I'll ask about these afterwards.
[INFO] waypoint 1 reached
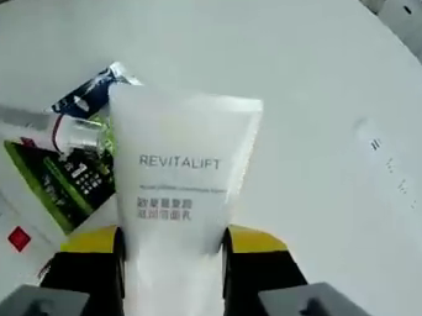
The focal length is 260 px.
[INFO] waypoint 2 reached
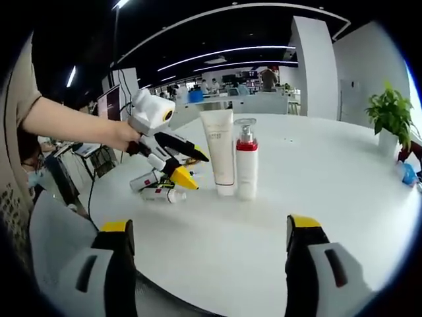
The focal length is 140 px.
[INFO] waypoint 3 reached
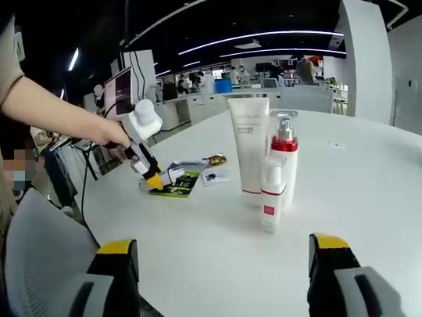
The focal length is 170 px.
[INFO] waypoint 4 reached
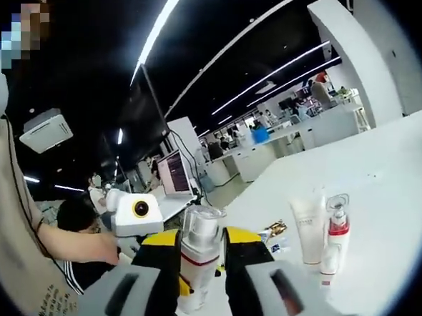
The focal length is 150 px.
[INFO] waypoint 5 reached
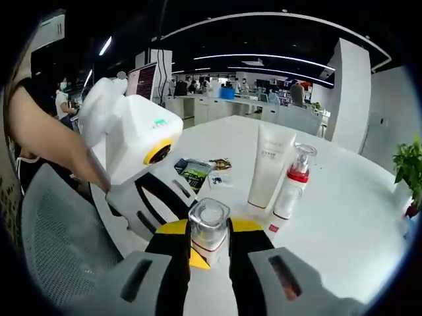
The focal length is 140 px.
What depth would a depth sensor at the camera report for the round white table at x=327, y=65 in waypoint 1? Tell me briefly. 38.8 cm from the camera.
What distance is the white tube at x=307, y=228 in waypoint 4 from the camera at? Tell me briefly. About 18.4 cm from the camera.
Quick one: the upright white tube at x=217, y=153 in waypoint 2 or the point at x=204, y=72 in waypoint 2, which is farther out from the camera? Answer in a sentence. The farther one is the point at x=204, y=72 in waypoint 2.
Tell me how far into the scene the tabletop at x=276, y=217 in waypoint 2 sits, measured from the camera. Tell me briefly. 22.4 cm or so.
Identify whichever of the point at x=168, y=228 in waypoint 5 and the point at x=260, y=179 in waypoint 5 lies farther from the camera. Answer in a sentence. The more distant is the point at x=260, y=179 in waypoint 5.
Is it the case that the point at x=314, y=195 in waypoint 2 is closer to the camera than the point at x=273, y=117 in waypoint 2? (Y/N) Y.
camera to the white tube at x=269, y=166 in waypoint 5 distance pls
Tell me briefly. Estimated at 20.7 cm.
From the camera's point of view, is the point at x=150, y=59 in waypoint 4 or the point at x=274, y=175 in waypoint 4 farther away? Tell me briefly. Farther: the point at x=150, y=59 in waypoint 4
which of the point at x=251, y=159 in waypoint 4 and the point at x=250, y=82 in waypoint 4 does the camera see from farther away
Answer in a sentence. The point at x=250, y=82 in waypoint 4 is the more distant one.
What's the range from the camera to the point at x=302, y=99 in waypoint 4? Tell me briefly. About 377.9 cm.
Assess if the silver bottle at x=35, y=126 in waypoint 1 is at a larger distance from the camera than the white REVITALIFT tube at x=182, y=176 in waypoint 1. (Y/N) Y.
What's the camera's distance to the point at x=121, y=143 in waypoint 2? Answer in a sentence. I'd say 23.1 cm.
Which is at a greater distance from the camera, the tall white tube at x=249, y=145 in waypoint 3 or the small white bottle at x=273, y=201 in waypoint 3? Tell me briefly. The tall white tube.
